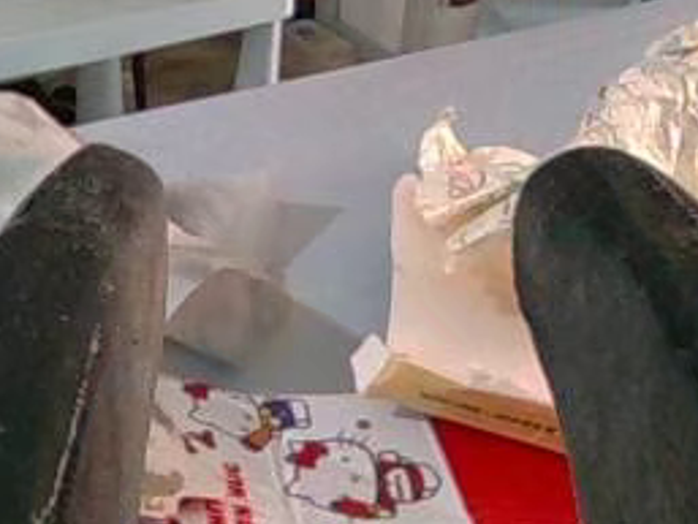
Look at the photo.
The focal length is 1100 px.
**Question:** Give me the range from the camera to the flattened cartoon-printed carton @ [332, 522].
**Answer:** about 255 millimetres

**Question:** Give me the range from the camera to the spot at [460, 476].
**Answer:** about 279 millimetres

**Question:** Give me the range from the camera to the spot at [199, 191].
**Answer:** about 379 millimetres

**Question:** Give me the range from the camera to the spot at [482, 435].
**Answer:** about 293 millimetres

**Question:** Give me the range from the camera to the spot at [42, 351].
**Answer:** about 66 millimetres

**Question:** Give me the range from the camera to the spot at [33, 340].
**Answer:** about 66 millimetres

